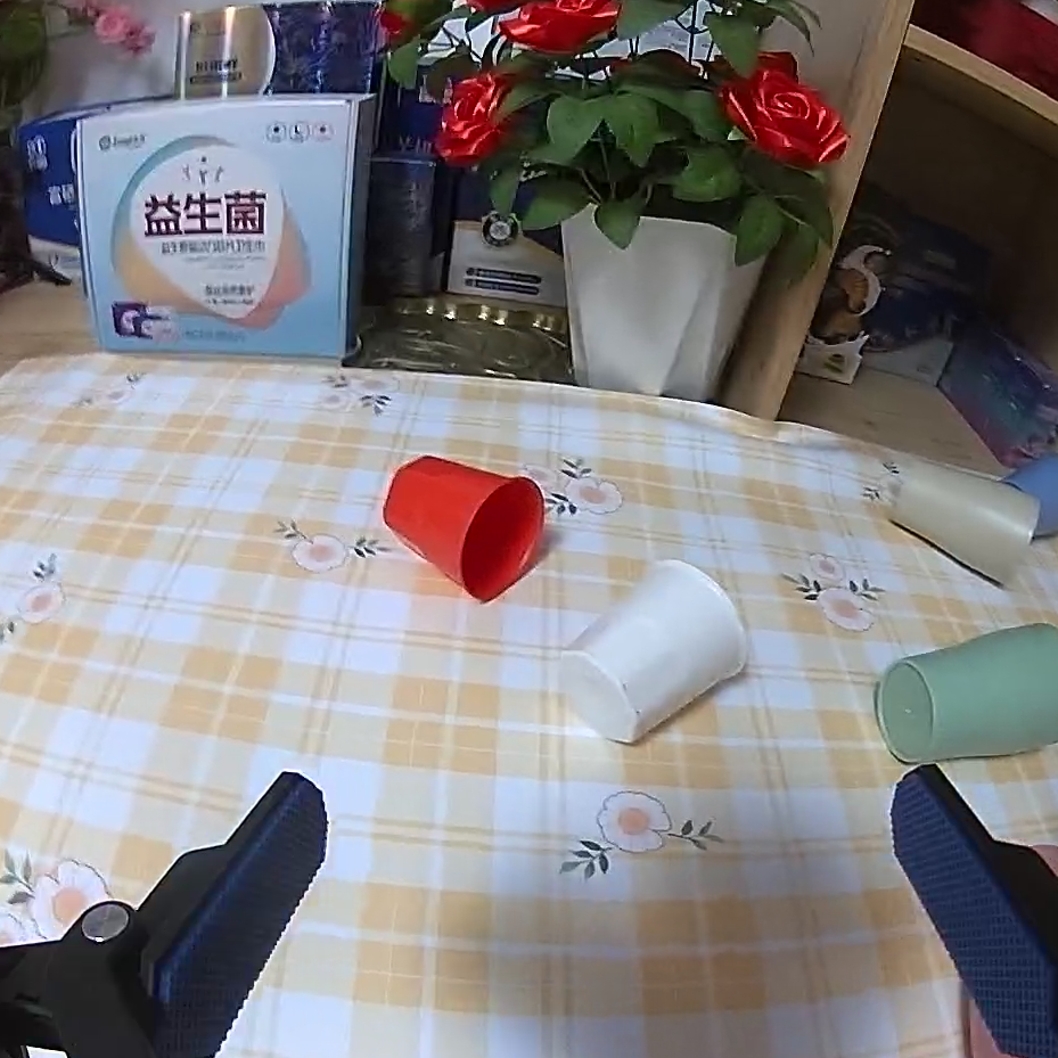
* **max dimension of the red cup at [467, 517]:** 83 mm
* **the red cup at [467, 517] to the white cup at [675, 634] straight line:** 109 mm
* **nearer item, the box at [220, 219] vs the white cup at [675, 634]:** The white cup
